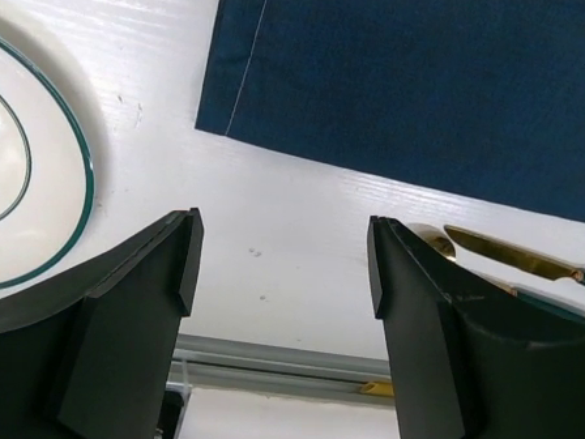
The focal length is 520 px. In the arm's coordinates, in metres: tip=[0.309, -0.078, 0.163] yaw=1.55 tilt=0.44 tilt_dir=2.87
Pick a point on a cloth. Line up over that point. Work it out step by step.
Cloth: pixel (486, 25)
Where the gripper would land: (261, 77)
Gap right in the picture ~ 0.124 m
Gap up in the picture ~ 0.028 m
Picture right, in the arm's axes = (cos(yaw), sin(yaw)) = (cos(1.55), sin(1.55)) = (0.021, 1.000)
Picture up, in the arm's axes = (-sin(yaw), cos(yaw)) = (-1.000, 0.021)
Move = gap right * picture right + gap up * picture up = 0.124 * (0.021, 1.000) + 0.028 * (-1.000, 0.021) = (-0.025, 0.125) m
New position = tip + move = (0.309, -0.078) + (-0.025, 0.125) = (0.284, 0.047) m
Length of the move = sqrt((-0.025)**2 + 0.125**2) = 0.127 m
Already lined up (within 0.02 m)? 0.127 >= 0.02, so no
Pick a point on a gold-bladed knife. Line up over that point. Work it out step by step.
Gold-bladed knife: pixel (520, 258)
Where the gripper would land: (261, 77)
Gap right in the picture ~ 0.182 m
Gap up in the picture ~ -0.137 m
Picture right, in the arm's axes = (cos(yaw), sin(yaw)) = (cos(1.55), sin(1.55)) = (0.021, 1.000)
Picture up, in the arm's axes = (-sin(yaw), cos(yaw)) = (-1.000, 0.021)
Move = gap right * picture right + gap up * picture up = 0.182 * (0.021, 1.000) + (-0.137) * (-1.000, 0.021) = (0.141, 0.179) m
New position = tip + move = (0.309, -0.078) + (0.141, 0.179) = (0.450, 0.101) m
Length of the move = sqrt(0.141**2 + 0.179**2) = 0.228 m
Already lined up (within 0.02 m)? 0.228 >= 0.02, so no
